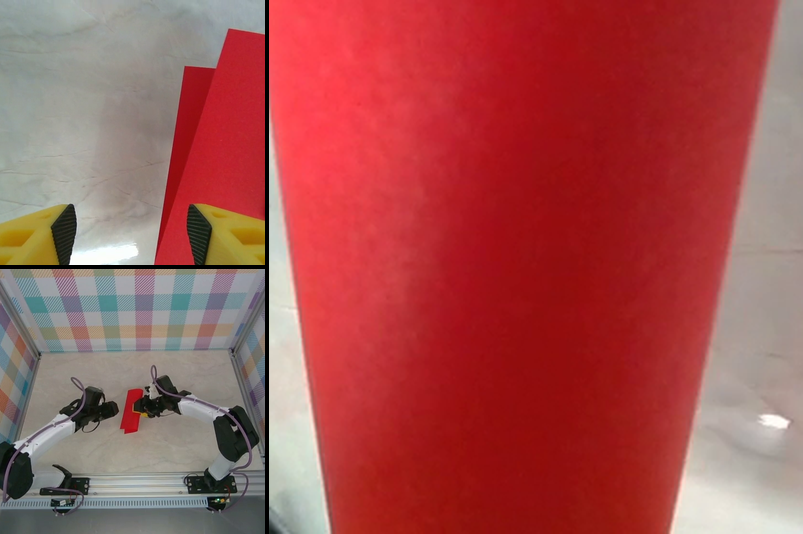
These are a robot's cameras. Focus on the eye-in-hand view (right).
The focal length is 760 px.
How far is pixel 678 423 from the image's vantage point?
0.06m

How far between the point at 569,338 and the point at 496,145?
15mm

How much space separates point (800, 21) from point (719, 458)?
107 millimetres

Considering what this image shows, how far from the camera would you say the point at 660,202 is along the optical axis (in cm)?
5.2

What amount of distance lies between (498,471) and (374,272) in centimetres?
1.8

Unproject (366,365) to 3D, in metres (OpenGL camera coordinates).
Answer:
(-0.013, -0.008, -0.057)

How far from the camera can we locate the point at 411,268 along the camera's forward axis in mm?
52

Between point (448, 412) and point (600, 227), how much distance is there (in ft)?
0.06

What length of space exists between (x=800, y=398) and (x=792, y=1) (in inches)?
3.45

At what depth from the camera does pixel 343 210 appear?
0.172ft

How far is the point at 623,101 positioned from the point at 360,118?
0.02 meters

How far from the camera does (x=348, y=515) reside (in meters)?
0.07

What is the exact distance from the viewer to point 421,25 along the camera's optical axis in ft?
0.15

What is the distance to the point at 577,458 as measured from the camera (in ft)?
0.19

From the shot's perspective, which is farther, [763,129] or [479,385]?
[763,129]

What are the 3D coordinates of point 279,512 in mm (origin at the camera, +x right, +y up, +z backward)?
(-168, -160, -474)

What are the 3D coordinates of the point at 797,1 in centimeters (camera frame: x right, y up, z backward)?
(5.4, 5.5, -16.2)

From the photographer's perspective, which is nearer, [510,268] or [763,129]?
[510,268]

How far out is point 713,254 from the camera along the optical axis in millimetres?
58

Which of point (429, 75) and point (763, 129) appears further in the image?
point (763, 129)

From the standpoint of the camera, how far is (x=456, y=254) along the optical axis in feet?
0.17
